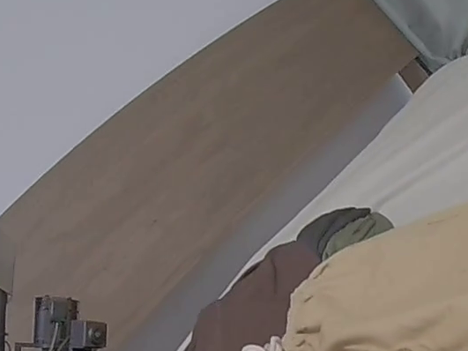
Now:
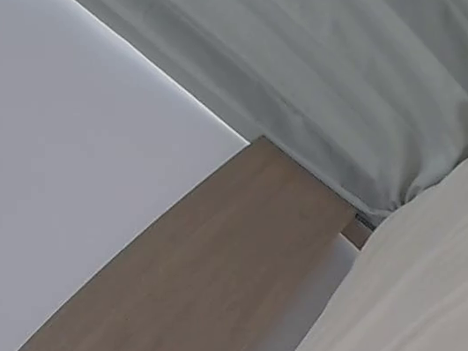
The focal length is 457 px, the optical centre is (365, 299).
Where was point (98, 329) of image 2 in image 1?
[172, 118]
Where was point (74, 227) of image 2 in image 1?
[154, 24]
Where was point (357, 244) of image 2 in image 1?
[412, 85]
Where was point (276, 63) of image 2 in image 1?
out of view
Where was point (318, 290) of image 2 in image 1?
[372, 117]
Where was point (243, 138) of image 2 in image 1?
out of view
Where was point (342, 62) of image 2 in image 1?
out of view
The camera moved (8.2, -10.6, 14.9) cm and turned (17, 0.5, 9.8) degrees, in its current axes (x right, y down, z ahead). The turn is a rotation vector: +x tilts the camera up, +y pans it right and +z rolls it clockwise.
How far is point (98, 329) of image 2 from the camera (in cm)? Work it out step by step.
In image 1: (172, 118)
Lens distortion: too large to triangulate
Estimated depth ≈ 94.8 cm
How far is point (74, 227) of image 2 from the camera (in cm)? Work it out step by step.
In image 1: (154, 24)
Lens distortion: too large to triangulate
Estimated depth ≈ 104.5 cm
